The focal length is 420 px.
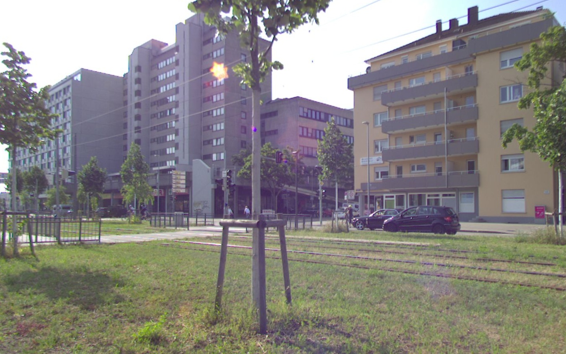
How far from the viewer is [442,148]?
3631 cm

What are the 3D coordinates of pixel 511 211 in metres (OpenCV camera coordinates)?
(18.34, 2.64, 32.06)

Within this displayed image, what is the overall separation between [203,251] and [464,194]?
29619 mm

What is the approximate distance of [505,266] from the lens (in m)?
9.03

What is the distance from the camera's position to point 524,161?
31497 mm

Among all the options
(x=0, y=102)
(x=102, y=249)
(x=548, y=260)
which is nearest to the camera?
(x=548, y=260)

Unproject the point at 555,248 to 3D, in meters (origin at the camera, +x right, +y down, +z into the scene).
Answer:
(8.59, 2.17, 12.46)

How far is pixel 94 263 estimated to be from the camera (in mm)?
10468

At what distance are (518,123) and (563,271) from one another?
27779 mm

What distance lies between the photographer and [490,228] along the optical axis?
28.2m

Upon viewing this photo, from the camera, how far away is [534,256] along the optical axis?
10642 millimetres

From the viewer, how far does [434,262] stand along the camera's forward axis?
997cm

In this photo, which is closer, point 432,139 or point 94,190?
point 432,139

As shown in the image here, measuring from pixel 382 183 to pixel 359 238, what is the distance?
86.3ft

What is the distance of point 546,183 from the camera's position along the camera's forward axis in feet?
99.2

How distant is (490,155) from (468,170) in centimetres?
311

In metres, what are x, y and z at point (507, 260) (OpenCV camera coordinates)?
(5.55, 2.00, 9.84)

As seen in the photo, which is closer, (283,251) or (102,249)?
(283,251)

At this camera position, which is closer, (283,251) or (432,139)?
(283,251)

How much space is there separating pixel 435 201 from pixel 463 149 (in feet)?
20.0

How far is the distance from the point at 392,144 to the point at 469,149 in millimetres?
8742

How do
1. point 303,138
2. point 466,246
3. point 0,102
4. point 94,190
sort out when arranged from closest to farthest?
1. point 0,102
2. point 466,246
3. point 94,190
4. point 303,138

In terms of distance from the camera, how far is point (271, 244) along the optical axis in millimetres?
15883
